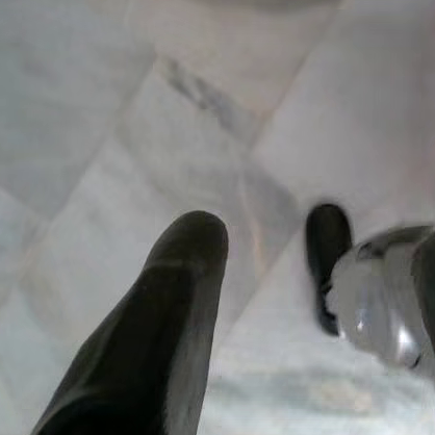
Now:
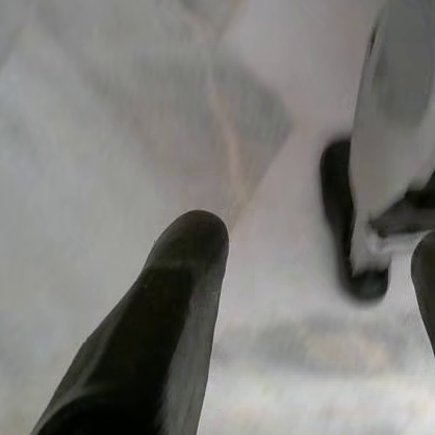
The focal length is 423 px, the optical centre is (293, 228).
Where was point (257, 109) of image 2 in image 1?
[276, 207]
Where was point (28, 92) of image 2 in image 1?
[104, 188]
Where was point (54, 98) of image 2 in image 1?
[123, 193]
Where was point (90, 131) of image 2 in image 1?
[148, 219]
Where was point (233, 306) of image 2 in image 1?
[253, 356]
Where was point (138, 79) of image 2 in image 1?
[186, 181]
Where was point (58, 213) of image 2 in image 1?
[123, 280]
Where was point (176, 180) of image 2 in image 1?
hidden
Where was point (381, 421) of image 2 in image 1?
out of view
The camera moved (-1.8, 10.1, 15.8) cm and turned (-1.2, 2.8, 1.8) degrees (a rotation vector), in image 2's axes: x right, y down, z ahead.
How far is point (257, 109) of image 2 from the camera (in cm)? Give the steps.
Same point in image 1: (276, 207)
Lens distortion: small
Without the rotation = (276, 207) rotated by (1.2, -2.8, -1.8) degrees = (254, 199)
Disparity in y = 199 − 109 = 90 px
Pixels from centre = 199 − 228 = -29 px
Depth = (focal length × move down − pixels from centre × move ahead) ÷ disparity = (423 × 10.1 − (-29) × 15.8) ÷ 90 = (4272.3 − (-458.2)) ÷ 90 = 4730.5 ÷ 90 = 52.6 cm
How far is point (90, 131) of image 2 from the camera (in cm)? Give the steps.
Same point in image 1: (148, 219)
Lens distortion: small
Without the rotation = (148, 219) rotated by (1.2, -2.8, -1.8) degrees = (124, 215)
Disparity in y = 215 − 131 = 84 px
Pixels from centre = 215 − 228 = -13 px
Depth = (focal length × move down − pixels from centre × move ahead) ÷ disparity = (423 × 10.1 − (-13) × 15.8) ÷ 84 = (4272.3 − (-205.4)) ÷ 84 = 4477.7 ÷ 84 = 53.3 cm
